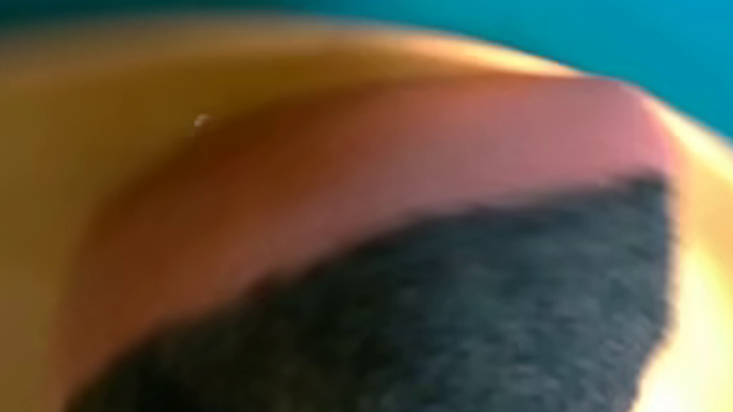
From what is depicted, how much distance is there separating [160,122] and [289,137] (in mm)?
12

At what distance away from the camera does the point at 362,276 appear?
0.290 ft

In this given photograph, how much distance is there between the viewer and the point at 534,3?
97 mm

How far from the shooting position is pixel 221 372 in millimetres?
89

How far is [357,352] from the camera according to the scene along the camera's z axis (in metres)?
0.089

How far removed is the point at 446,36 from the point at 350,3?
1.2 centimetres

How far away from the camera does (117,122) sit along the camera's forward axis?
85mm

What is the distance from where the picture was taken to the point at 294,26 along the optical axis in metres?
0.088

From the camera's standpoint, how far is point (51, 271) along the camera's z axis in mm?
88

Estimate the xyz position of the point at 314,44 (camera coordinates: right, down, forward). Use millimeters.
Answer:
(-5, -17, 89)

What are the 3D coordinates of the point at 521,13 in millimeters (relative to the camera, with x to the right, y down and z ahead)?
(18, -23, 97)

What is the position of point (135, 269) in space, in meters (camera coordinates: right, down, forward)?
(-0.023, 0.007, 0.088)

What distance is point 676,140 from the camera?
0.108 metres

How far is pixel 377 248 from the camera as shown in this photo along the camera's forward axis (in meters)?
0.089
